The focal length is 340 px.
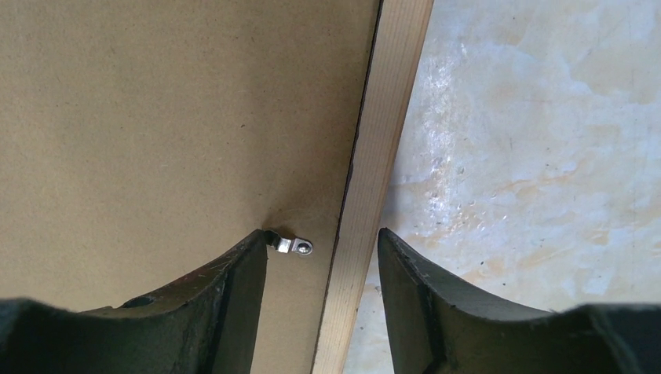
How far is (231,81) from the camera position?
0.131 m

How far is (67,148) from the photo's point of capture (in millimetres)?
144

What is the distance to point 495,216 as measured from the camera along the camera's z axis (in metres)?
0.151

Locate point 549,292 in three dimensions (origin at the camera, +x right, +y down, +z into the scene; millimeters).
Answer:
(109, 52, 166)

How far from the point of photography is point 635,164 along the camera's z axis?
138 millimetres

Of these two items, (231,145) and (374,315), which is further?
(374,315)

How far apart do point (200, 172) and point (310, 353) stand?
0.382 ft

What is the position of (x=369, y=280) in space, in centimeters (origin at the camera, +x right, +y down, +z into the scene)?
(2.0, 4.7, 17.1)

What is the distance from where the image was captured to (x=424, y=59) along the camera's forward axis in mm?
127

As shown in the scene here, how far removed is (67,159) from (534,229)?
0.685ft

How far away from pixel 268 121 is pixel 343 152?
0.108 ft

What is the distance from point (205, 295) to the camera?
78mm

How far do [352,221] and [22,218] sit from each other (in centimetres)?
15.5

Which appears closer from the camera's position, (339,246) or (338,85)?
(338,85)

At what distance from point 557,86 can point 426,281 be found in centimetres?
9.6

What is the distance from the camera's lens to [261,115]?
0.448 feet

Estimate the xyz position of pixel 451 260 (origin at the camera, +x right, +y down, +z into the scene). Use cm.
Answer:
(5.8, 3.5, 16.2)

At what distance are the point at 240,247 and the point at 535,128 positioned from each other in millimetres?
123

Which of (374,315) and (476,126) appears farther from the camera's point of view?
(374,315)

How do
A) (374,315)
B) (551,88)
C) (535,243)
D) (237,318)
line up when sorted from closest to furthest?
(237,318), (551,88), (535,243), (374,315)

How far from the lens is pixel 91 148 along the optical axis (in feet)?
0.471

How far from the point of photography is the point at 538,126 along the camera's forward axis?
0.441ft

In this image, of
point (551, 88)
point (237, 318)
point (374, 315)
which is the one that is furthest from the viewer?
point (374, 315)
